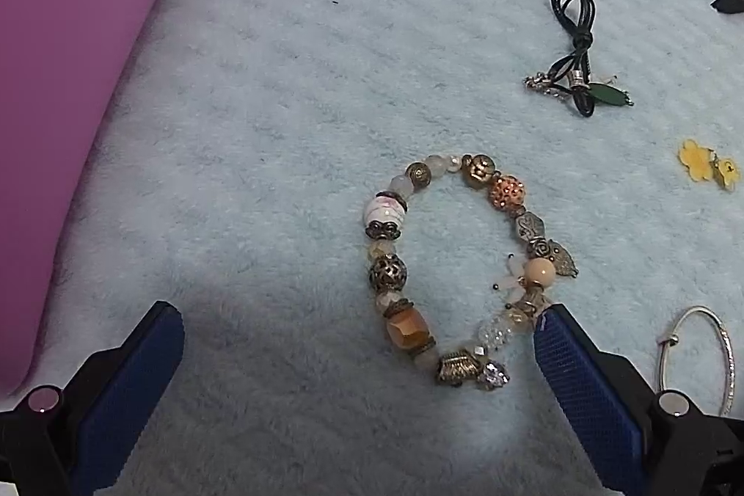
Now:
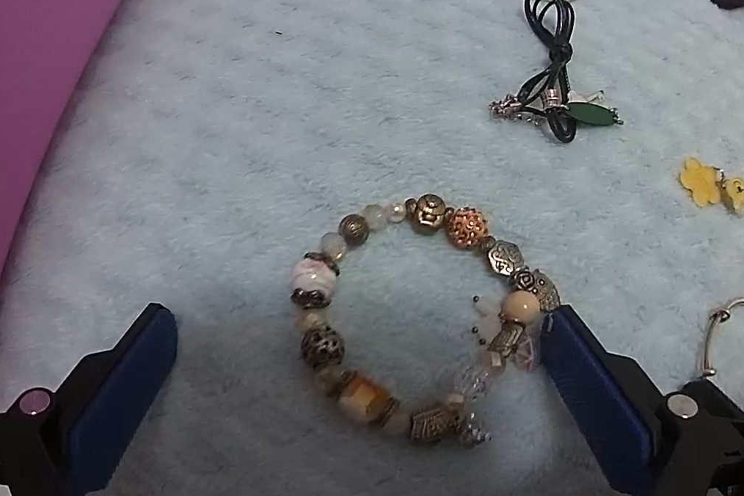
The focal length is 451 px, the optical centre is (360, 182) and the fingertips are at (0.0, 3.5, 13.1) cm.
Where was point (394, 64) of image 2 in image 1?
[438, 39]
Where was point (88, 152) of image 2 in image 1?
[155, 100]
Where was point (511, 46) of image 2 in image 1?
[537, 30]
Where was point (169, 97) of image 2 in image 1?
[234, 53]
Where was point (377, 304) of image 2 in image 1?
[436, 239]
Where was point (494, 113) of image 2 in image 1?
[528, 87]
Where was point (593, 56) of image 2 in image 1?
[606, 44]
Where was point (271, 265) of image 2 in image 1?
[344, 203]
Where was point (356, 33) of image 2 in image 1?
[402, 8]
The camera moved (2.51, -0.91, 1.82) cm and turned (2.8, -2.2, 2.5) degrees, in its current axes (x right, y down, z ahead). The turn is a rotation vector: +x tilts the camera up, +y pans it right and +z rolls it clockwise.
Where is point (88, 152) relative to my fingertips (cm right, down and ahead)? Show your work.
In image 1: (155, 100)
Lens distortion: too large to triangulate
Depth by eye ≈ 13.9 cm
Right of the camera ≈ -9.6 cm
Down from the camera ≈ -1.0 cm
Offset = (right, down, depth) - fingertips = (-9.6, -1.0, 13.9) - (0.0, 3.5, 13.1) = (-9.6, -4.5, 0.8) cm
Would closing now pinch that exact spot? no
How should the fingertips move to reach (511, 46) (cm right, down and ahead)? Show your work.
In image 1: (537, 30)
Lens distortion: too large to triangulate
Depth by eye ≈ 17.2 cm
Right of the camera ≈ 6.2 cm
Down from the camera ≈ -5.6 cm
Offset = (right, down, depth) - fingertips = (6.2, -5.6, 17.2) - (0.0, 3.5, 13.1) = (6.2, -9.1, 4.1) cm
Would closing now pinch that exact spot? no
